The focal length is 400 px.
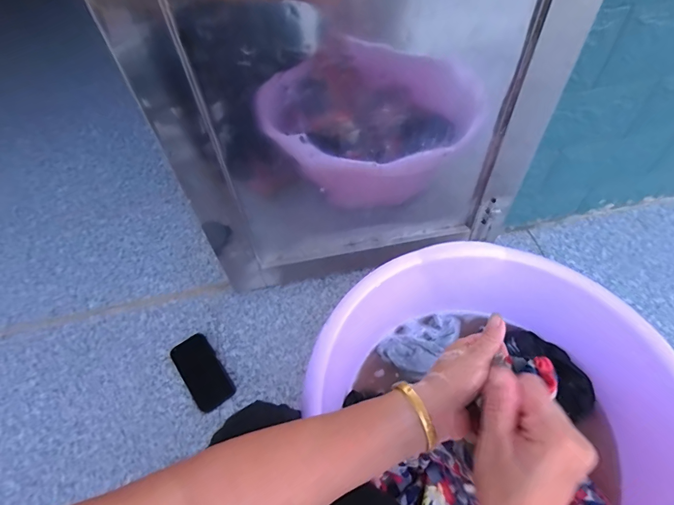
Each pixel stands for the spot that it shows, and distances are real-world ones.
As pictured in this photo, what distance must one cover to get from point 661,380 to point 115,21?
1.200m

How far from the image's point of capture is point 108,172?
3.666 feet

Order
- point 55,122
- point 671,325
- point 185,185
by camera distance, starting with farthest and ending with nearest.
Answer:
point 55,122 > point 185,185 > point 671,325

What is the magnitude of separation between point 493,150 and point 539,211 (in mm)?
322

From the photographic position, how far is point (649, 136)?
0.827 m

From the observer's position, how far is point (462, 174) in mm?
800

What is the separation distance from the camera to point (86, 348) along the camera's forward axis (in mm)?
848

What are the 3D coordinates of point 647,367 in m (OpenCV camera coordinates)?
(0.492, 0.181, 0.632)

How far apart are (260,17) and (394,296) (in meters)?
0.487

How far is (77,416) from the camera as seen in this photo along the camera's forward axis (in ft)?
2.524

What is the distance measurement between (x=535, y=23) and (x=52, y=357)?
3.474ft

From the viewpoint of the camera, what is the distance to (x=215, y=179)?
3.341ft

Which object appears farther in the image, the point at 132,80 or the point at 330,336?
the point at 132,80

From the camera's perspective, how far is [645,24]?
61.6 centimetres

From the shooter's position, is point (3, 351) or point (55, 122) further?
point (55, 122)

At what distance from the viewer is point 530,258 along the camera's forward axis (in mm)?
712

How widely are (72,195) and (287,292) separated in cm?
64.8

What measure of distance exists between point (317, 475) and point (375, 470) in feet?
0.161

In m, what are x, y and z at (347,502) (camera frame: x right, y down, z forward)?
(0.011, 0.255, 0.407)

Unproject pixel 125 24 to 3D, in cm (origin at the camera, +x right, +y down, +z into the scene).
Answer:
(-44.5, -48.1, 84.3)

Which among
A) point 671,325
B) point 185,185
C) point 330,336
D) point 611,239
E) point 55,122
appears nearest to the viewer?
point 330,336

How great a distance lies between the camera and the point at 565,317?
0.725 meters
